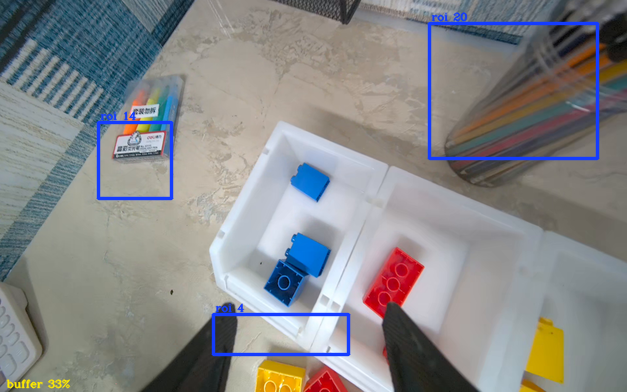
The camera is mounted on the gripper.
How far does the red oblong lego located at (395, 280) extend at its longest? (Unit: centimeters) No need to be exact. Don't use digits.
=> Six centimetres.
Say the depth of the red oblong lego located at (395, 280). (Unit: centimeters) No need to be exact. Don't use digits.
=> Twenty-three centimetres.
